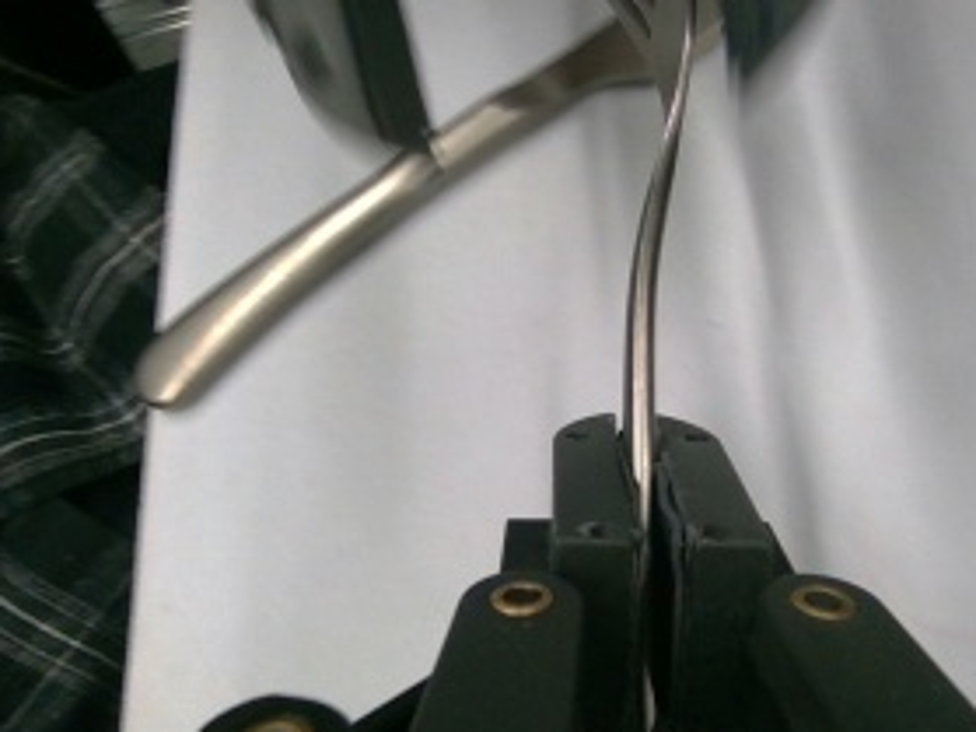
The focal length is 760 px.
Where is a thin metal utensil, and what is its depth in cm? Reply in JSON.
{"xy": [211, 334], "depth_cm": 17.1}
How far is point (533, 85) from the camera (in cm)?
17.4
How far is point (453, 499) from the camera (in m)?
0.151
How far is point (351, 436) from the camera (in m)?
0.160
